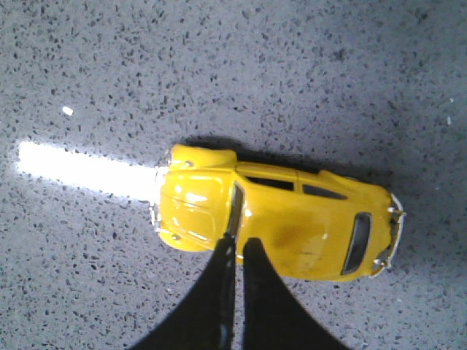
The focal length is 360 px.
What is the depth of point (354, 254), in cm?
14.2
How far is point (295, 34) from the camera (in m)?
0.163
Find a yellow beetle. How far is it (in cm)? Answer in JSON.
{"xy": [325, 225], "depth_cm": 13.6}
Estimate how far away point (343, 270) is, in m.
0.143
